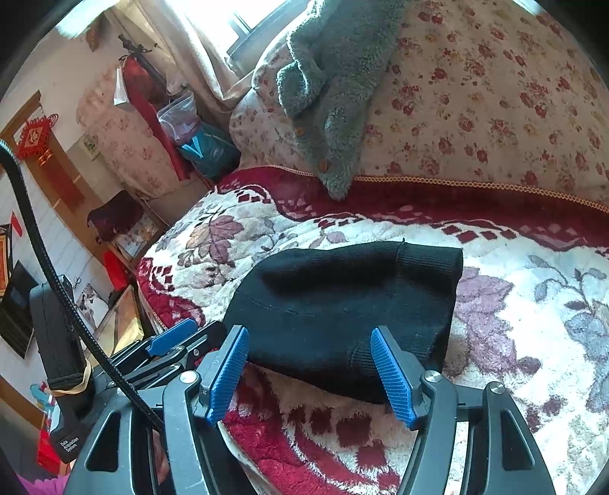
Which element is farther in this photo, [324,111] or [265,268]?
[324,111]

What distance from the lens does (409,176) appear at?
382 millimetres

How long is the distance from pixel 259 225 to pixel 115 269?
1.265 meters

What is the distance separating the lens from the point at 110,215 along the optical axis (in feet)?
3.347

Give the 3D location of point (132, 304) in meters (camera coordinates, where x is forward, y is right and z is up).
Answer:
(0.825, -0.772, -0.147)

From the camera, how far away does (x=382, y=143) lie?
0.394 metres

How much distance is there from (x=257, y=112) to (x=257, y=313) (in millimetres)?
681

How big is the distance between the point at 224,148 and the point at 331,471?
1120 millimetres

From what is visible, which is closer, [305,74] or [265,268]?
[265,268]

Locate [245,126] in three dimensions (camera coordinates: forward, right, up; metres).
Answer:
(0.686, -0.212, 0.501)

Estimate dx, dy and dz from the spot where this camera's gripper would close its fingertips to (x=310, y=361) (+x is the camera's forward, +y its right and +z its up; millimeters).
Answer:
(29, 2, -28)

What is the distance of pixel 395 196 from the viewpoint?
0.405 metres

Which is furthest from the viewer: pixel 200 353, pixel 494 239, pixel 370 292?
pixel 494 239

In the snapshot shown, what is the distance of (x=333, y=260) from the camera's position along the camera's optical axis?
0.217 metres

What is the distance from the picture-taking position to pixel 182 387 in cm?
6.8

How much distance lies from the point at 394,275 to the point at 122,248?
1513 millimetres

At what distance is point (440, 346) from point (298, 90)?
55.8 centimetres

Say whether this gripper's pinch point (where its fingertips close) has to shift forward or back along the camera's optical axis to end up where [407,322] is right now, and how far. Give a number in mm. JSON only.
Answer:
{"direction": "forward", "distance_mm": 24}

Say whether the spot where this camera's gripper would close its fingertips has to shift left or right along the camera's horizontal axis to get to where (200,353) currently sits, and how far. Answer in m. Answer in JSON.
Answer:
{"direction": "left", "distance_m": 0.081}

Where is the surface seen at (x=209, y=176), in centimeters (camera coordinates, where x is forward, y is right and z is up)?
(100.7, -46.9, 45.6)

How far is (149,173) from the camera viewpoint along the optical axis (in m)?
1.139

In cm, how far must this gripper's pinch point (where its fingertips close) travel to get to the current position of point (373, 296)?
8.1

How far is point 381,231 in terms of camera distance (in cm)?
34.1

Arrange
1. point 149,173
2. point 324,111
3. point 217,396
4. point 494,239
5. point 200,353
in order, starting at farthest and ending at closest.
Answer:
point 149,173 → point 324,111 → point 494,239 → point 200,353 → point 217,396

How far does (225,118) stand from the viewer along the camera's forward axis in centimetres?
83.4

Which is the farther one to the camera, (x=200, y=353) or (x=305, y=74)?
(x=305, y=74)

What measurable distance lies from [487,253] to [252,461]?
1.235ft
